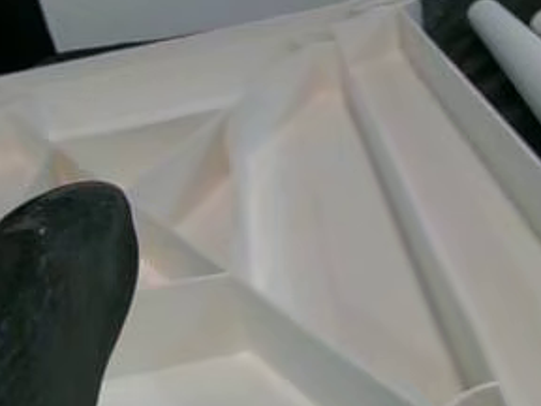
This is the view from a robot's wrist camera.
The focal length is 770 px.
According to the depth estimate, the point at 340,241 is 32.3 centimeters from the camera.
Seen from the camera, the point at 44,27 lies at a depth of 74.5 centimeters.
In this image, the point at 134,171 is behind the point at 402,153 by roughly 6.8 centimeters.
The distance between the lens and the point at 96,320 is 9.1 centimeters.
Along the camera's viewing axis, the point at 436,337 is 25.7 centimeters out.
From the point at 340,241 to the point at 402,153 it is 6.4 centimeters.
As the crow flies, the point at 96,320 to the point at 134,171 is 34.3 centimeters.
